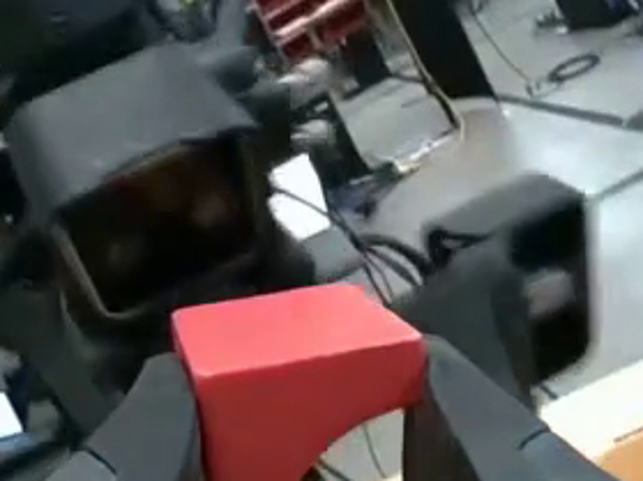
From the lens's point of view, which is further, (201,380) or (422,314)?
(422,314)

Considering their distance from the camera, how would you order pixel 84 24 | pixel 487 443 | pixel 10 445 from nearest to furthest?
pixel 487 443
pixel 84 24
pixel 10 445

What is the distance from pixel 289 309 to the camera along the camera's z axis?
0.350 ft

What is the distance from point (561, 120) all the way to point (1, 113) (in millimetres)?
3940

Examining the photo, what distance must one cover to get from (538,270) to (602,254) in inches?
103.39

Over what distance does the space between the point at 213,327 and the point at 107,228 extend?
6.9 centimetres

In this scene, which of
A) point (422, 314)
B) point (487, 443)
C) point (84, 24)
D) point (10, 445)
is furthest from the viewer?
point (10, 445)

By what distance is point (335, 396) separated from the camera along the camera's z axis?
0.092 meters

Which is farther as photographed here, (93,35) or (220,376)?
(93,35)

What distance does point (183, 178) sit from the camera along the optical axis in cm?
16.0

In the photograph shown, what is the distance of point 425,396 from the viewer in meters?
0.091

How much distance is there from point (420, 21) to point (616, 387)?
12.197ft

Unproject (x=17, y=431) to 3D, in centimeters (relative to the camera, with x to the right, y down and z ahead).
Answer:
(-44.4, 28.0, 102.6)

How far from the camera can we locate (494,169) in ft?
12.235

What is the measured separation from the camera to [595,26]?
4945 millimetres

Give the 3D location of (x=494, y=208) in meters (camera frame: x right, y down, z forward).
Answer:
(0.041, -0.008, 0.193)

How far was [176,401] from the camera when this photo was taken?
0.282 feet

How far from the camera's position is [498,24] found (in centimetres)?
578.6

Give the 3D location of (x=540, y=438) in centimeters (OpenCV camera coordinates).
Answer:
(2.1, 2.0, 7.9)

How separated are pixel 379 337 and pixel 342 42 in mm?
5450

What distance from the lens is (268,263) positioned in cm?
18.3

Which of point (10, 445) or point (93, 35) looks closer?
point (93, 35)
